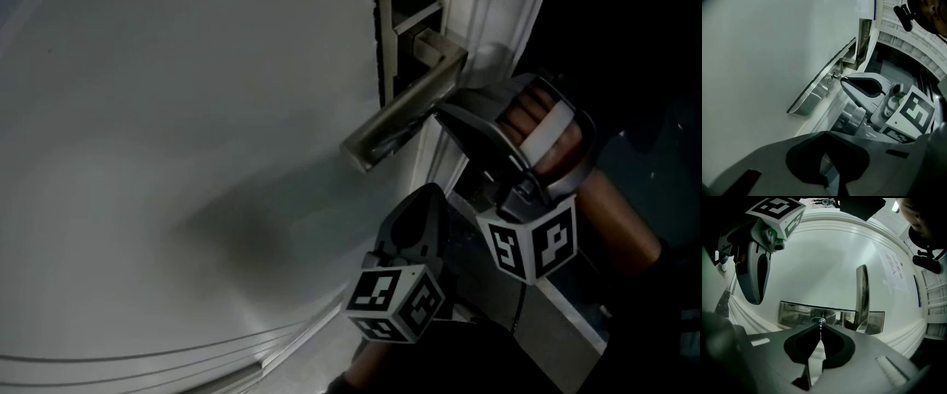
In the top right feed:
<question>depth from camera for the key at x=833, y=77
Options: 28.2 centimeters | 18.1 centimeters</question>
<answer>18.1 centimeters</answer>
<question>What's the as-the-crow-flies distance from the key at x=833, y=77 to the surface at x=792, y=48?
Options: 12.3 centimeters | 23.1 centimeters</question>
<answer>12.3 centimeters</answer>
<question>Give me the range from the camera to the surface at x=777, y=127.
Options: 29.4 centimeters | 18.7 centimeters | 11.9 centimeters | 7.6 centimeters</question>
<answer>11.9 centimeters</answer>
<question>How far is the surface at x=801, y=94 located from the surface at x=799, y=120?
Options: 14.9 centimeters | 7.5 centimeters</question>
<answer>7.5 centimeters</answer>
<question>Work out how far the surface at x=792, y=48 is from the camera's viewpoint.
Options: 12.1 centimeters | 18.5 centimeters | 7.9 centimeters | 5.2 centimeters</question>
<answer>7.9 centimeters</answer>
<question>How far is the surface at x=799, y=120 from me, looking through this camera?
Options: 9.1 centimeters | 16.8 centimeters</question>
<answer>16.8 centimeters</answer>
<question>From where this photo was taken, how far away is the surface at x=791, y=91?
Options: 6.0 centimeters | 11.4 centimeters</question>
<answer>11.4 centimeters</answer>
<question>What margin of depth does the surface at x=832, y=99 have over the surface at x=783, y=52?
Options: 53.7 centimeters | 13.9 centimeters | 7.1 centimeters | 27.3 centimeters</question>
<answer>13.9 centimeters</answer>
